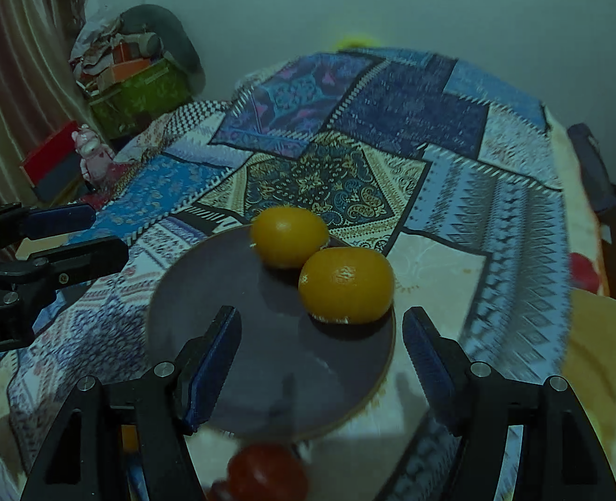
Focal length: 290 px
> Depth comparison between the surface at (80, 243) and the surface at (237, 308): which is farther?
the surface at (237, 308)
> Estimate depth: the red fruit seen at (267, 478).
about 121 millimetres
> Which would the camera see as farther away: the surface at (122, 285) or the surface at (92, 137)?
the surface at (92, 137)
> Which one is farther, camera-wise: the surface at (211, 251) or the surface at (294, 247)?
the surface at (211, 251)
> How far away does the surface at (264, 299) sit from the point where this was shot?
about 237 millimetres
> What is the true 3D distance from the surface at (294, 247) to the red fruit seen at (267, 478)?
about 162 millimetres
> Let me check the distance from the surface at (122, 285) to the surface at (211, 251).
about 112 millimetres
